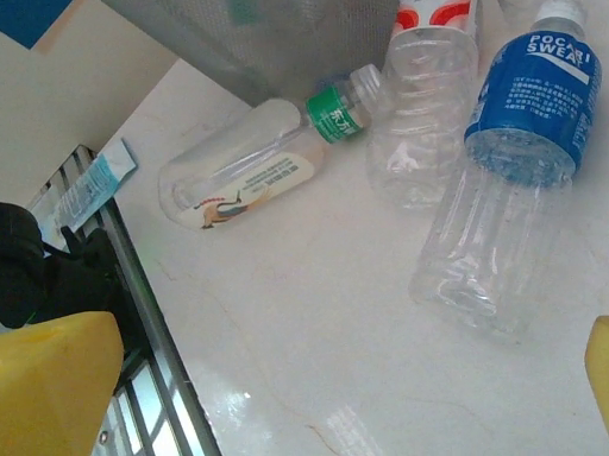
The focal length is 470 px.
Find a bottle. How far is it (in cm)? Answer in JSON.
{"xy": [496, 227], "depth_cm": 27.3}
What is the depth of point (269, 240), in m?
0.38
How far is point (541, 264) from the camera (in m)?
0.26
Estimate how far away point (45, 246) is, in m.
0.41
